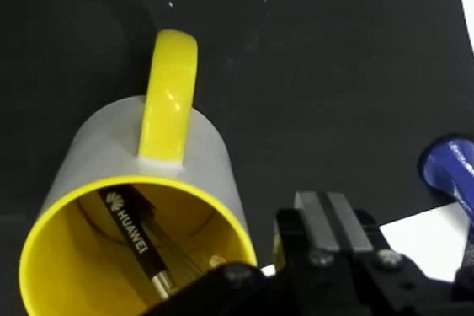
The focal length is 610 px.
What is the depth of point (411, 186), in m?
0.314
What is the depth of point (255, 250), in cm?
32.7
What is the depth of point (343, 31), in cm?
28.1
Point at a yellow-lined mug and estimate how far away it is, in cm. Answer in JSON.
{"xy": [146, 145], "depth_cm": 20.1}
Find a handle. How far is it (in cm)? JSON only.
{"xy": [173, 71], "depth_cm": 20.4}
